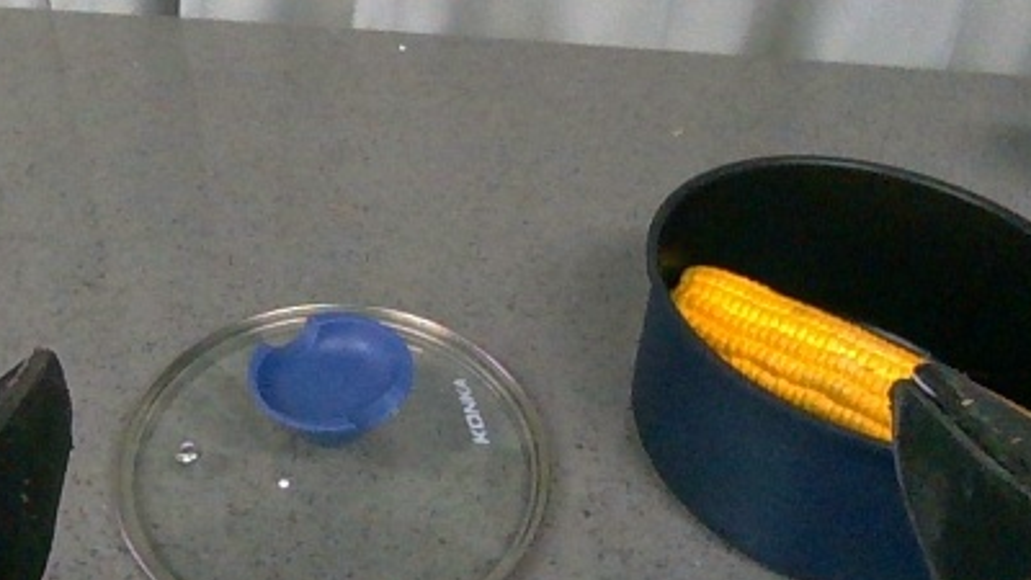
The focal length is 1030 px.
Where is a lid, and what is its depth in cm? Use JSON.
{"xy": [295, 529], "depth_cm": 37.9}
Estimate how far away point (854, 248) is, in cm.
46.0
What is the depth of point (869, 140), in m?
0.63
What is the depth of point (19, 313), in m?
0.48
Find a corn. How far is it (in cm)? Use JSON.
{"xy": [810, 357], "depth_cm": 37.5}
